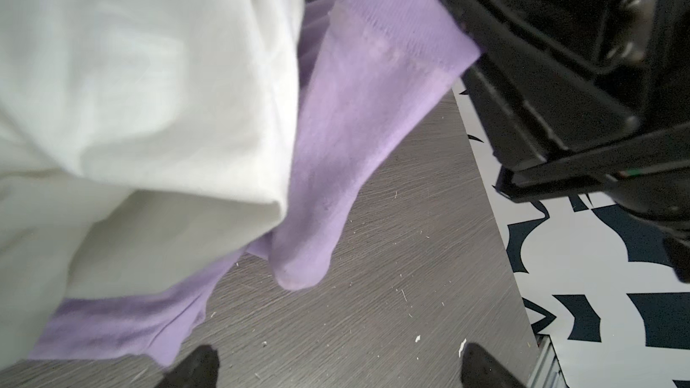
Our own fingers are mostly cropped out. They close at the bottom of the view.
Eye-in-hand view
1. Forward gap along the tool axis between gripper tips and the cloth @ (386, 50) (inches)? Digits only.
2.0
2. Work out how much the end effector should move sideways and vertically to point at the cloth @ (386, 50). Use inches.
right: 0.8, up: 3.4
